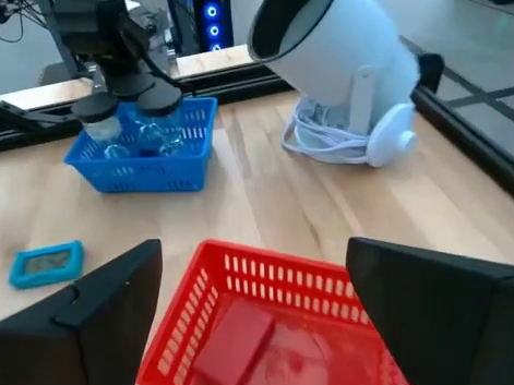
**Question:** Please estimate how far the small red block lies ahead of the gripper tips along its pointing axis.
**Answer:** around 4.4 inches

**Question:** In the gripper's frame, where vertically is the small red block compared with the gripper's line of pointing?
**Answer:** down by 5.1 inches

